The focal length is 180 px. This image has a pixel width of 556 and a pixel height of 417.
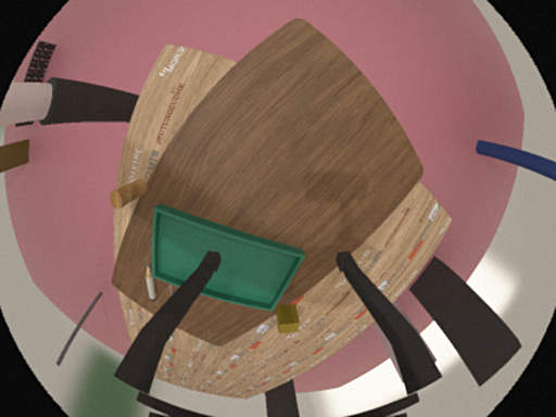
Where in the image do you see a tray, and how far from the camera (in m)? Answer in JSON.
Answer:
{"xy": [239, 264], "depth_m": 0.237}

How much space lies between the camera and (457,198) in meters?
1.233

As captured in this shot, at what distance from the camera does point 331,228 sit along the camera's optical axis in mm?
235

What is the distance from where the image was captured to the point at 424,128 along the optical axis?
96.3 centimetres

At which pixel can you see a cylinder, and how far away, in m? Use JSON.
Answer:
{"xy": [127, 193], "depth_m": 0.150}

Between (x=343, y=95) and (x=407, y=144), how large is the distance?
117 millimetres

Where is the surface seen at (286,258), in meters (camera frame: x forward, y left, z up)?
(0.241, -0.011, -0.068)

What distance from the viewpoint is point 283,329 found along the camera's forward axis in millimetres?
250

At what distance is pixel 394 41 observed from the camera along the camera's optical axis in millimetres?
709

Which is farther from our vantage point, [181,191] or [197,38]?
[197,38]

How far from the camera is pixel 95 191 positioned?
0.884m

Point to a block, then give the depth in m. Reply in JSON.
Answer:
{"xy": [287, 318], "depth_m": 0.254}

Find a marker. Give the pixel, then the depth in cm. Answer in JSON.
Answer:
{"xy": [150, 285], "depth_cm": 23.0}

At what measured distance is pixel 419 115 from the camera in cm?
92.5

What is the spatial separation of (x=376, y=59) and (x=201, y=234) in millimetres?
1343

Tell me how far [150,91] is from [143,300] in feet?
1.161

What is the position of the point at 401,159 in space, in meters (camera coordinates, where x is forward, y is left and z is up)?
(0.208, -0.171, 0.068)

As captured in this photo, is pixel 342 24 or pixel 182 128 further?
pixel 342 24

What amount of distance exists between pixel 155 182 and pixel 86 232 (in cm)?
177.4

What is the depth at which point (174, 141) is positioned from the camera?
0.573 feet

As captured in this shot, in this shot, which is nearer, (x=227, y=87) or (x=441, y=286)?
(x=227, y=87)
